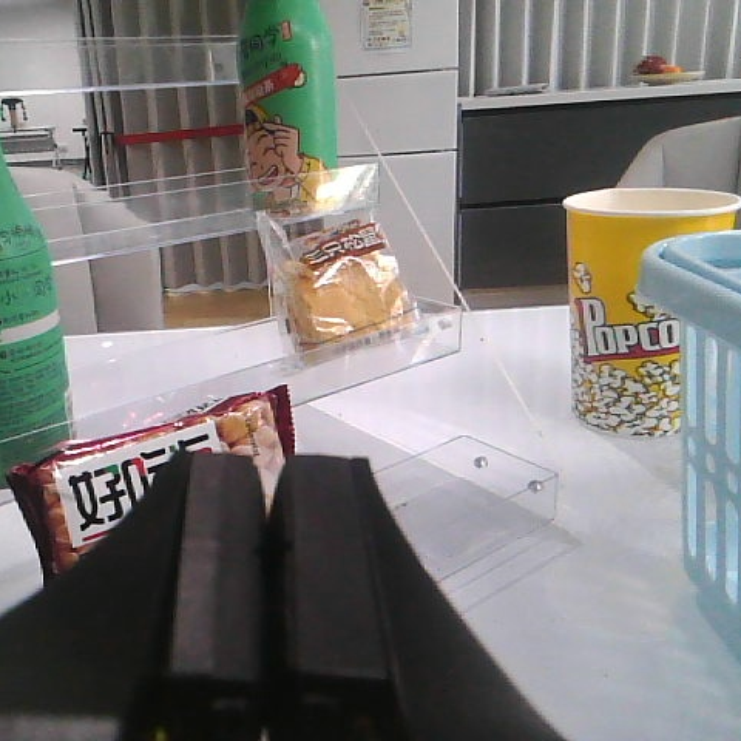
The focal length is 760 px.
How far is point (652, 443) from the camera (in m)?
0.58
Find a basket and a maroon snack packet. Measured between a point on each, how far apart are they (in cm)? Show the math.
Basket: pixel (718, 450), depth ≈ 35.3 cm
Maroon snack packet: pixel (98, 485), depth ≈ 33.5 cm
Gap in the image plane ≈ 28.4 cm
Depth gap = 35.3 - 33.5 = 1.8 cm
Total distance = √(gap in the image plane² + depth gap²) = √(28.4² + 1.8²) = 28.5 cm
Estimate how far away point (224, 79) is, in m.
0.54
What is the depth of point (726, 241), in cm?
39.4
